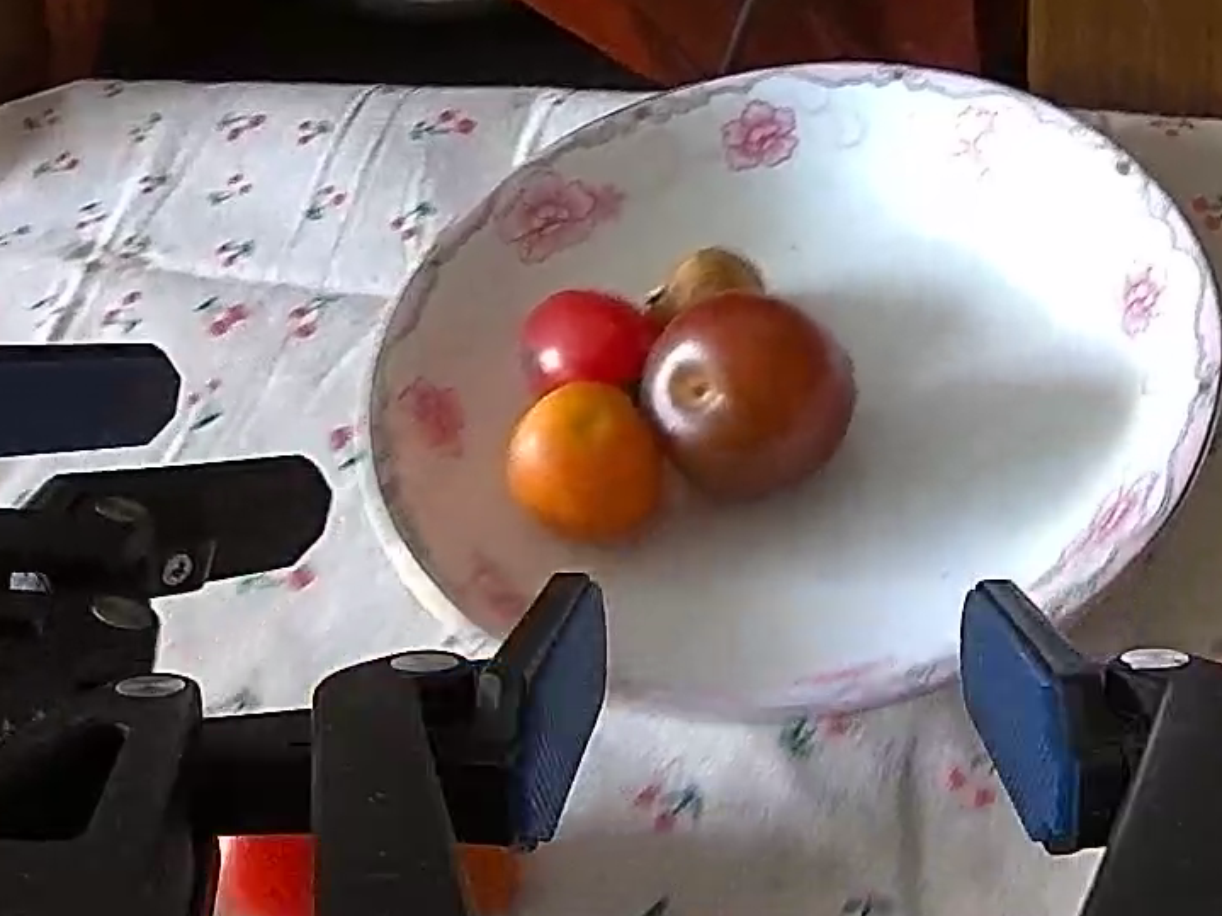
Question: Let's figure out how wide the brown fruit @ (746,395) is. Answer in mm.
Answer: 37 mm

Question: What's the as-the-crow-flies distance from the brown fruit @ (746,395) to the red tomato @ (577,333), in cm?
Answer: 4.5 cm

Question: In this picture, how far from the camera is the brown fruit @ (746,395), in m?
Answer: 0.229 m

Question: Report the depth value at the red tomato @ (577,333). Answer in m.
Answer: 0.254 m

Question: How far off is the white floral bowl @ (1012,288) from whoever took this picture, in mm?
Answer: 274 mm

